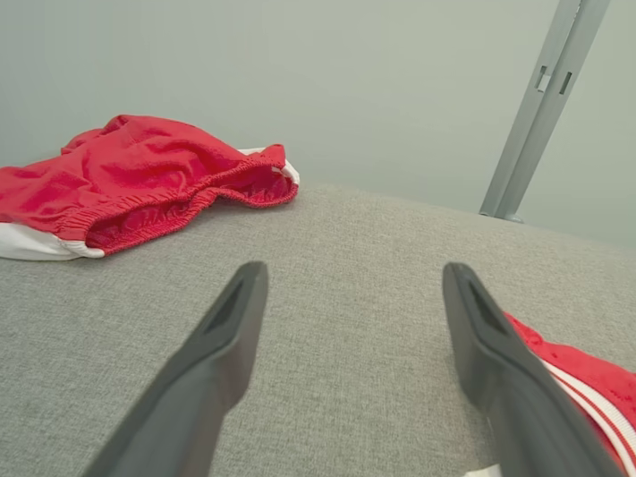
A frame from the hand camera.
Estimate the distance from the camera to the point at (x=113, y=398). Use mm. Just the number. 209
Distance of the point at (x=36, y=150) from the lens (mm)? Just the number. 778
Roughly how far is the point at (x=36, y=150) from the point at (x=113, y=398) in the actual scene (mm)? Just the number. 725
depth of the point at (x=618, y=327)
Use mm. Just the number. 310
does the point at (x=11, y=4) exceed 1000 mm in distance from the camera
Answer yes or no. No
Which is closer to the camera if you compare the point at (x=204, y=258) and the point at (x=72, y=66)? point at (x=204, y=258)
